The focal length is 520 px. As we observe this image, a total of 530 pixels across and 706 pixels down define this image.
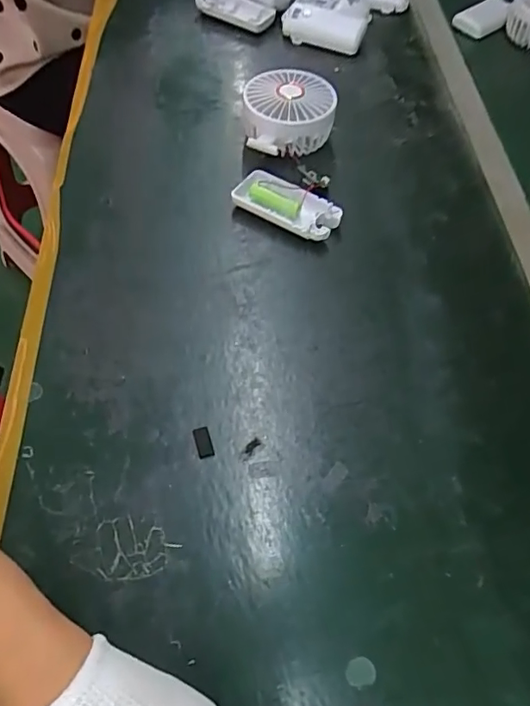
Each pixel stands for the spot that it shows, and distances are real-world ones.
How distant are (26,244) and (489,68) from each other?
3.231 ft

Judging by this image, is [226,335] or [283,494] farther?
[226,335]

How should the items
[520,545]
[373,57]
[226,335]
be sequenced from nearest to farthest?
1. [520,545]
2. [226,335]
3. [373,57]

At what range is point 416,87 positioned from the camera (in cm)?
61.2

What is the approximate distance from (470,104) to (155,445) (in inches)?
20.67

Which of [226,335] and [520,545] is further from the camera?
[226,335]

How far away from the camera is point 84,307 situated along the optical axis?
1.385 ft

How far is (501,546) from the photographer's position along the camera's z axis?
0.31 meters

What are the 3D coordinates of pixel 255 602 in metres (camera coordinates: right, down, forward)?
(-0.006, 0.148, 0.292)

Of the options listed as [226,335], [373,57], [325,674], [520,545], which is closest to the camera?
[325,674]

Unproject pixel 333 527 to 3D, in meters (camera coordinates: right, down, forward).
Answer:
(0.043, 0.111, 0.321)

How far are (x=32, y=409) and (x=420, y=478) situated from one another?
10.63 inches

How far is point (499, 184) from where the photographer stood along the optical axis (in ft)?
1.73

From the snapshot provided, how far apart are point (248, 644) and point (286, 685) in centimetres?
2.9

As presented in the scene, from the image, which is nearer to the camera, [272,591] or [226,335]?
[272,591]

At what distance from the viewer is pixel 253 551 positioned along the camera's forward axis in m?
0.31

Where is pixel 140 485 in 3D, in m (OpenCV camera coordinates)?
(-0.081, 0.088, 0.331)

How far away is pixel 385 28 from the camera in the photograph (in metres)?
0.69

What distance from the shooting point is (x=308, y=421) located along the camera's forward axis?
0.36 metres

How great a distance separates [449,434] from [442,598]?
11.2 cm

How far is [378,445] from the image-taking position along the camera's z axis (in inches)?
14.02

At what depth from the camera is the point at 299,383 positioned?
383 millimetres

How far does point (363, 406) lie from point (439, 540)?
0.10 meters
